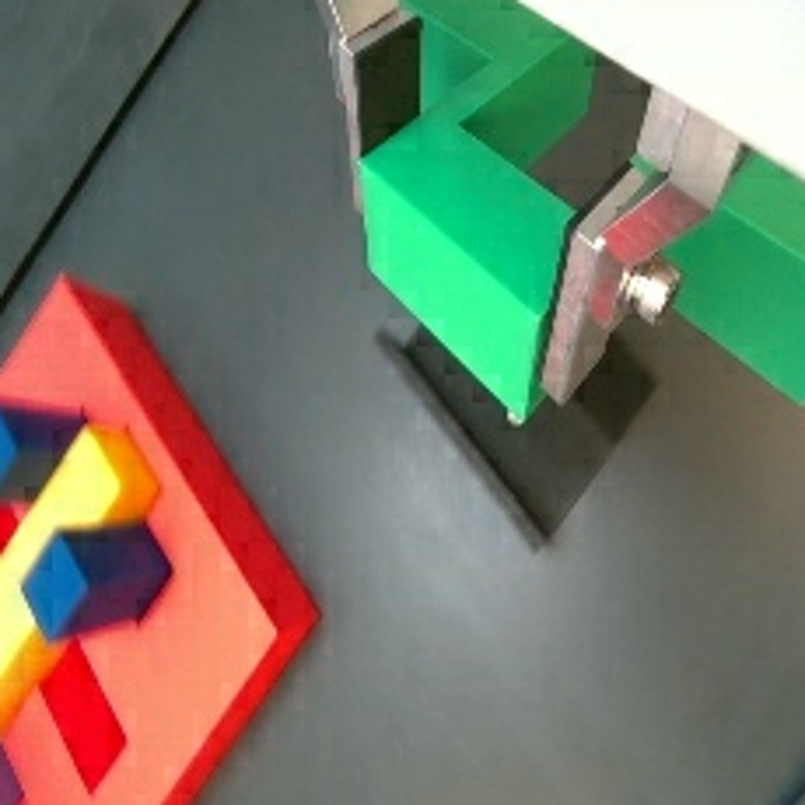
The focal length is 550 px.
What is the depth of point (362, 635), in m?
0.331
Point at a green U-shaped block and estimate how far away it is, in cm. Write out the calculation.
Location: (460, 229)
Opposite edges: (361, 169), (564, 204)
Size in pixels = sqrt((564 - 361)^2 + (204 - 169)^2) = 206 px
Actual size ≈ 5.7 cm
Distance from the camera = focal length * actual size / size in pixels = 550 * 5.7 / 206 = 15.2 cm
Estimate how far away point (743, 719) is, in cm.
27.5
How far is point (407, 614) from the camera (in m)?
0.325
